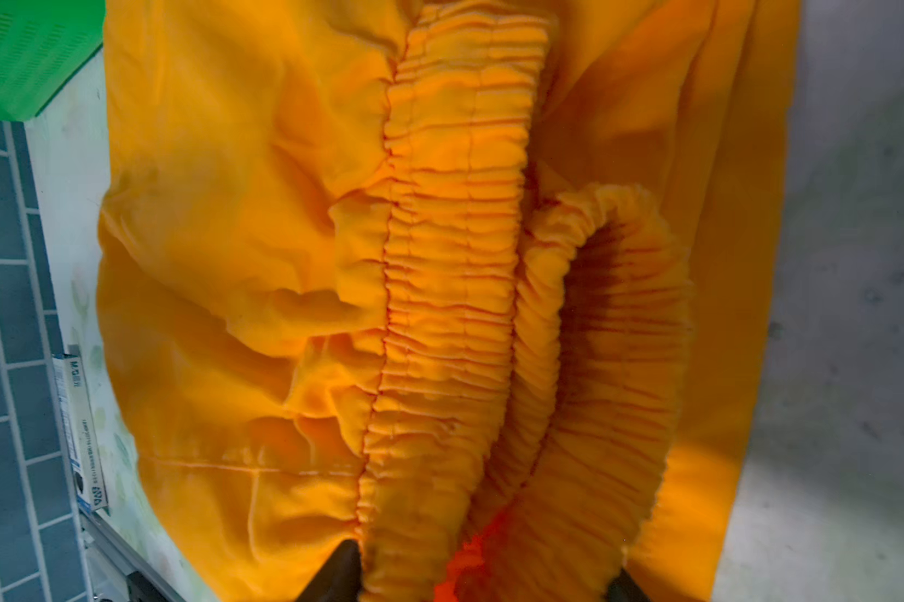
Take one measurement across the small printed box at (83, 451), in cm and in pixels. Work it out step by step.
Physical span ≈ 18.3 cm
Edge pixels: (65, 354), (94, 510)
Span in the image = √((94 − 65)² + (510 − 354)²) = 159 px
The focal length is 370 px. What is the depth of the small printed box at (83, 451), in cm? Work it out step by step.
Distance = focal length × physical span ÷ span in the image = 370 × 18.3 ÷ 159 = 42.6 cm
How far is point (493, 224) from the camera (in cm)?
8.3
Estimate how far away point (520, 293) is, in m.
0.08
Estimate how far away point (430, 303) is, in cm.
8.6
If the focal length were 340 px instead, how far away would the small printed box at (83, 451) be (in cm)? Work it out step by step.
Distance = focal length × physical span ÷ span in the image = 340 × 18.3 ÷ 159 = 39.1 cm
